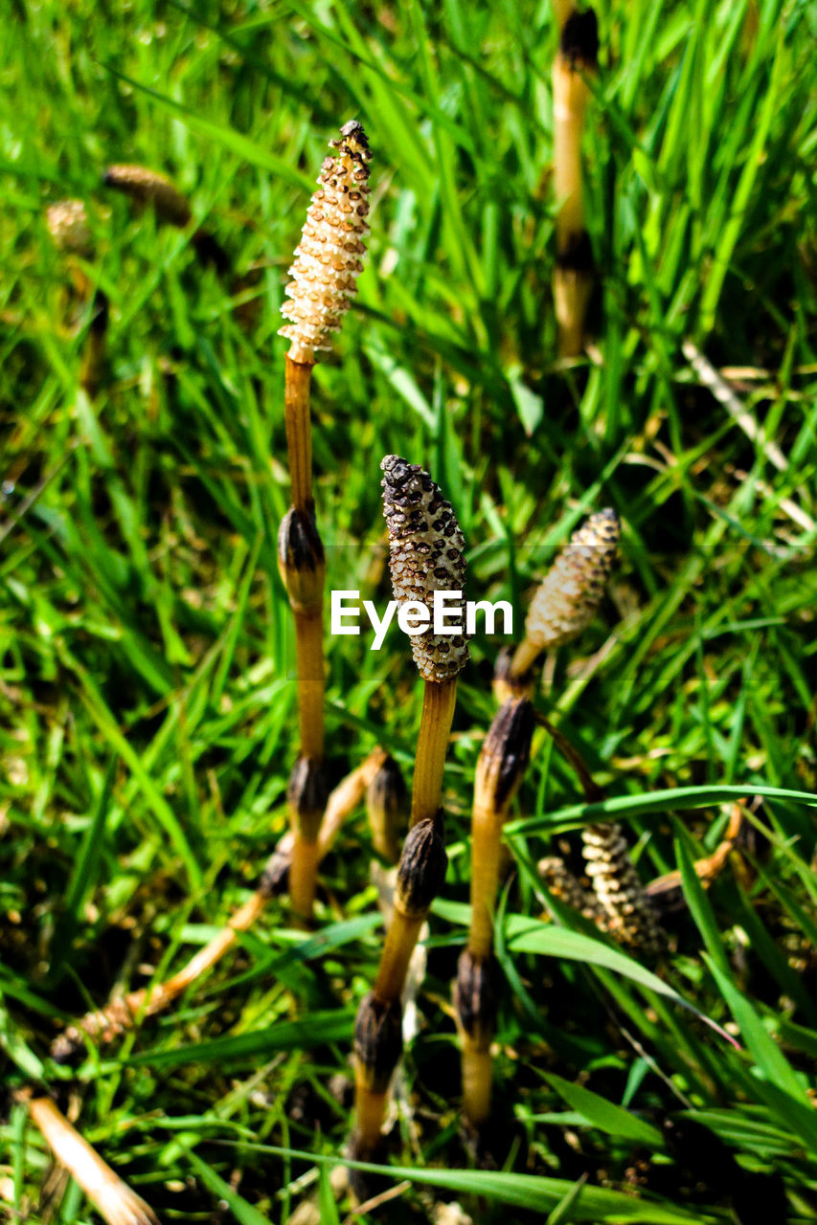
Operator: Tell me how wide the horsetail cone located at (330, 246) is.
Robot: Around 0.8 cm
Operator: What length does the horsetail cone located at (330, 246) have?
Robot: Around 3.1 cm
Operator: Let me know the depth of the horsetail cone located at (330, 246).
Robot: Around 20.4 cm
